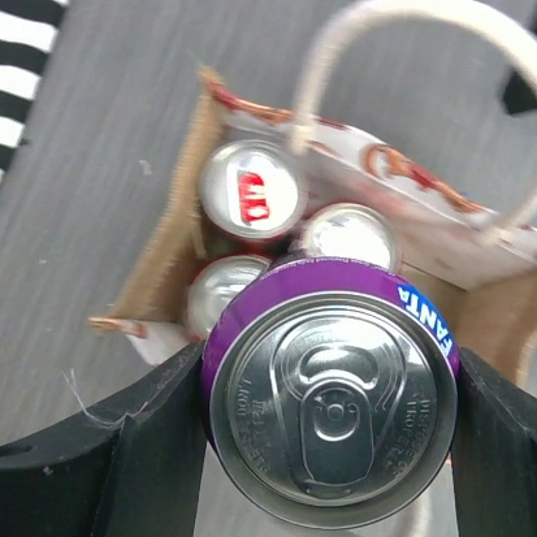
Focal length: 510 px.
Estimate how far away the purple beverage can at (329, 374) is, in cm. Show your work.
Actual size ≈ 5.9 cm
Opposite edges: (319, 526), (337, 259)
Size in pixels = √((337 − 319)² + (526 − 259)²) = 268 px
Depth = focal length × actual size / size in pixels = 510 × 5.9 / 268 = 11.2 cm
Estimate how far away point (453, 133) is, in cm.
41.9
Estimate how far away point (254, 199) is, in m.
0.259
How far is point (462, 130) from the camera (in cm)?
42.0
